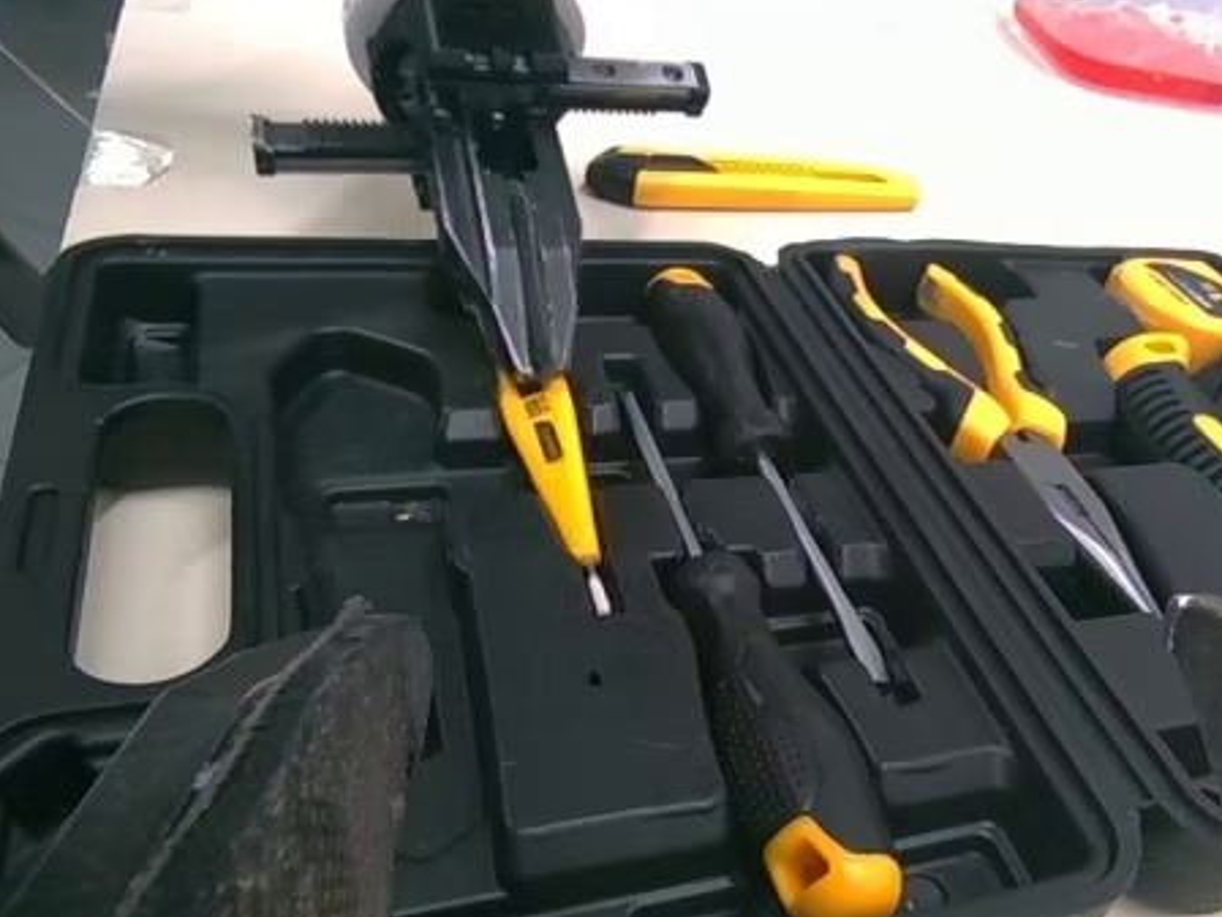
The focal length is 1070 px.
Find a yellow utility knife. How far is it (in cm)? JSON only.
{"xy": [646, 180], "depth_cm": 40.4}
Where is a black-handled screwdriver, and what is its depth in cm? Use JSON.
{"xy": [695, 325], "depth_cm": 29.3}
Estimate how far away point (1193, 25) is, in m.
0.66
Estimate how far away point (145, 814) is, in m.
0.06
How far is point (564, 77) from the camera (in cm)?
27.5
